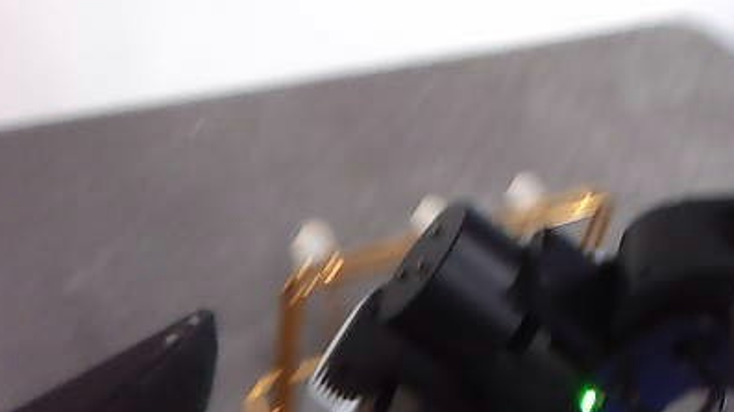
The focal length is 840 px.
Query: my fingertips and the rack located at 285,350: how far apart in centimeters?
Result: 40.9 cm
